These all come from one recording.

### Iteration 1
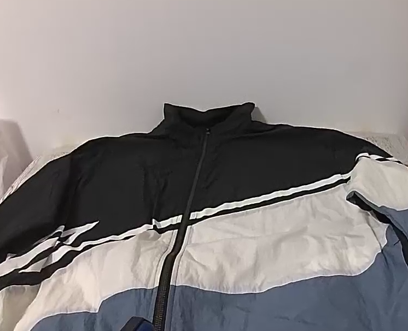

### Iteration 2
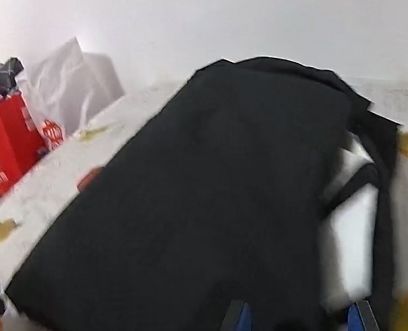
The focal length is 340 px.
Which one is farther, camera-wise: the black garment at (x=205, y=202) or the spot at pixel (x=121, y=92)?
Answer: spot at pixel (x=121, y=92)
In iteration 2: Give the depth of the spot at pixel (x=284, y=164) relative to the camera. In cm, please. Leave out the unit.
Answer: 23.7
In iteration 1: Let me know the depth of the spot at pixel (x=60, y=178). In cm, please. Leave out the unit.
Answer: 59.6
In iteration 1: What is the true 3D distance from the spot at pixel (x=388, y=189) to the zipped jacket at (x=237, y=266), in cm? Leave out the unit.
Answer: 29.0
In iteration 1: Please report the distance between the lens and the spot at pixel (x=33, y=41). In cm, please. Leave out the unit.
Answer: 73.9
